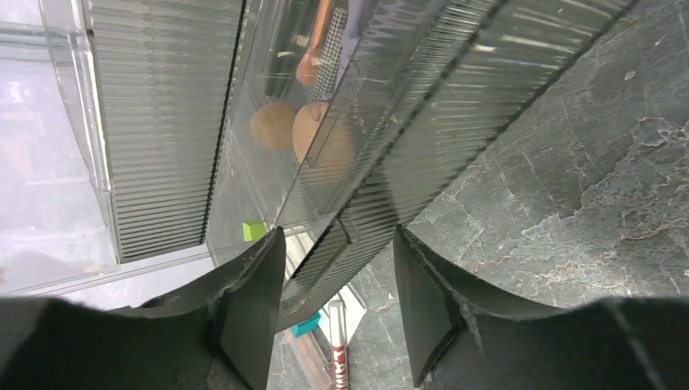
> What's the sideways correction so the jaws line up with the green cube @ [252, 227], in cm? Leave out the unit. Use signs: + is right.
-10.7
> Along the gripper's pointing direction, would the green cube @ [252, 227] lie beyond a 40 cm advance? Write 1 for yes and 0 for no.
0
